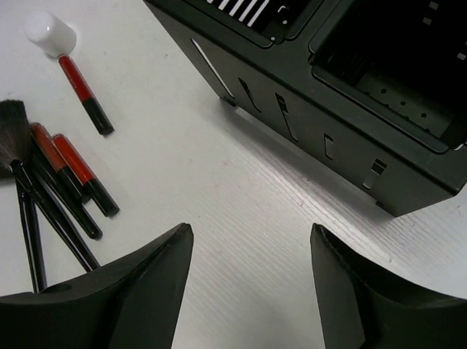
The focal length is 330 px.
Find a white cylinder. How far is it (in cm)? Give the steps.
Position in the image: (45, 30)
Endpoints: (40, 47), (60, 19)
Size in pixels = sqrt((60 - 40)^2 + (47 - 19)^2) = 34 px
Real size: about 3.4 cm
Depth = focal length * real size / size in pixels = 330 * 3.4 / 34 = 33.0 cm
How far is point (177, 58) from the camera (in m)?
0.31
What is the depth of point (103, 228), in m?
0.30
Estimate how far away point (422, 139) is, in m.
0.13
